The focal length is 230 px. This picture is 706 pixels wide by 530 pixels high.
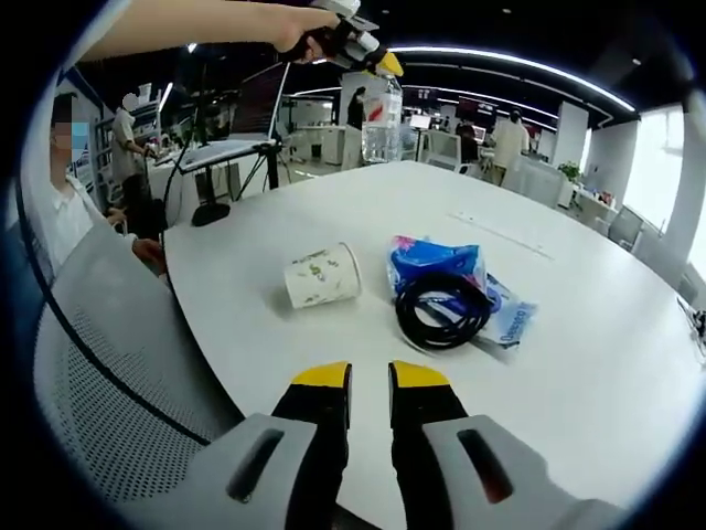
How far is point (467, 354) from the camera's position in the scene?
227mm

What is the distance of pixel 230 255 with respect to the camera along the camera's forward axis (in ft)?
1.157

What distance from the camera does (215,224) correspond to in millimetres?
443

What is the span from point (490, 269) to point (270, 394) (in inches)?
14.80

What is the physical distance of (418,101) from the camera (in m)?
2.956

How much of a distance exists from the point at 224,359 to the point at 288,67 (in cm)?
65.6

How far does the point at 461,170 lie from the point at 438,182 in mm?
1981

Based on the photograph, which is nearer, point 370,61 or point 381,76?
point 370,61

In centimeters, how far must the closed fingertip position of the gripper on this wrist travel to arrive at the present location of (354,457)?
10.6

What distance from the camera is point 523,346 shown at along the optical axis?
0.760 ft

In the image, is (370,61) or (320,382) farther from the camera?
(370,61)

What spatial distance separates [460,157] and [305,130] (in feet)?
11.226

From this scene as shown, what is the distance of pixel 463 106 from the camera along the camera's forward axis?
8.682ft

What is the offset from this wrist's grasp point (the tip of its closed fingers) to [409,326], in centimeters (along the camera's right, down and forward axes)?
(3.9, 2.0, 12.4)

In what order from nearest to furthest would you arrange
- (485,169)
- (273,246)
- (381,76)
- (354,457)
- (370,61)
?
(354,457), (370,61), (381,76), (273,246), (485,169)

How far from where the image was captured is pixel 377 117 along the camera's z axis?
31.7 cm

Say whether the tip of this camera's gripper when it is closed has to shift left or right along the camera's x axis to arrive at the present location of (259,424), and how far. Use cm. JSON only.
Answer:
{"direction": "left", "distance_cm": 4.3}

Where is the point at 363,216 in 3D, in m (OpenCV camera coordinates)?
(-0.003, -0.092, 0.502)

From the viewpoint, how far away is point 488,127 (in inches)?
103.54

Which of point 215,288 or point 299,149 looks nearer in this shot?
point 215,288

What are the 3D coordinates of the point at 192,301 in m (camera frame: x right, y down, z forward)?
(-0.240, 0.060, 0.254)

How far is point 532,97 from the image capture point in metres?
3.521

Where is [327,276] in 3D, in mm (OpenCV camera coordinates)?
(-42, 19, 252)

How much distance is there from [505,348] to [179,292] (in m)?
0.445

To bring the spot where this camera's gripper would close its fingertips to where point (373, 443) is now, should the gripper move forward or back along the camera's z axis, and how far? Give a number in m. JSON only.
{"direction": "forward", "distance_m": 0.021}

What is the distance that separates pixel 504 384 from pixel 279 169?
14.236ft

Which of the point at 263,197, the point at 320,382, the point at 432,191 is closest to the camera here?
the point at 320,382
